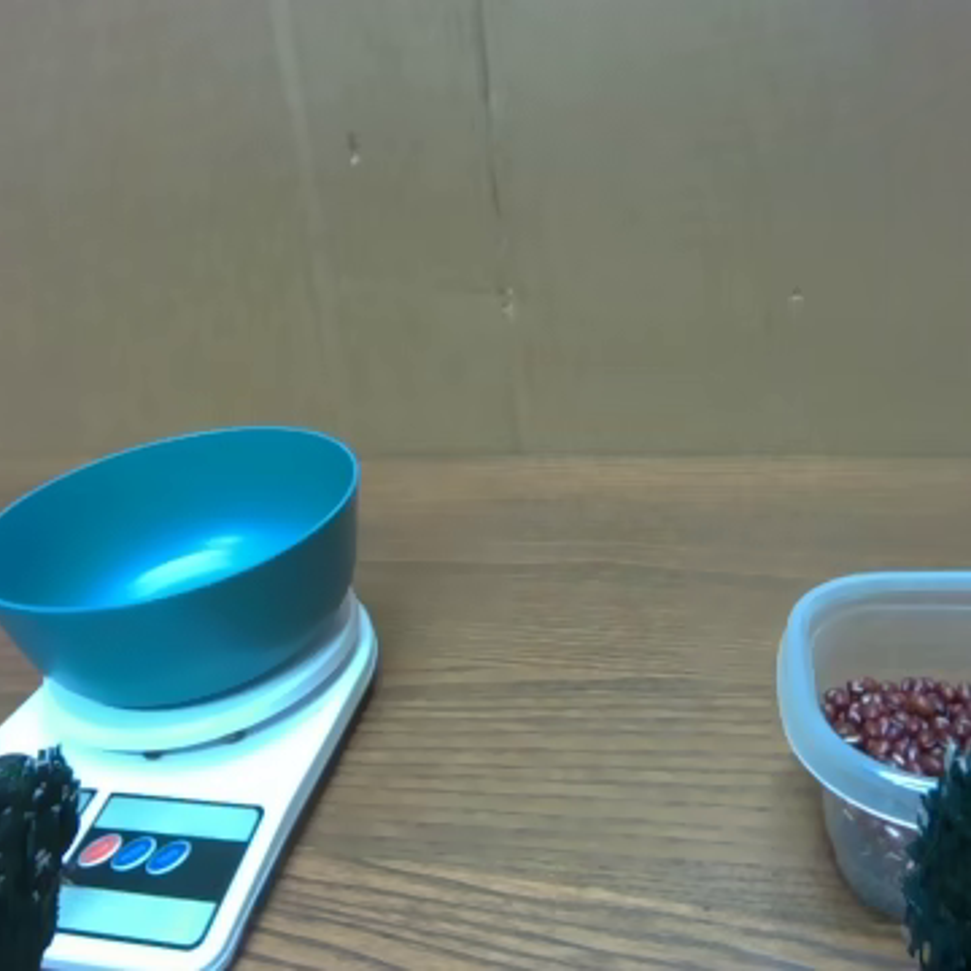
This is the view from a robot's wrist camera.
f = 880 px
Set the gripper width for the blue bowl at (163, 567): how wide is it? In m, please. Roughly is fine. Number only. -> 0.13
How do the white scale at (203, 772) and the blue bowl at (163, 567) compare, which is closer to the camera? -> white scale
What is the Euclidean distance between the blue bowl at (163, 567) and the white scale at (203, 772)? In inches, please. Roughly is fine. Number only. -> 6
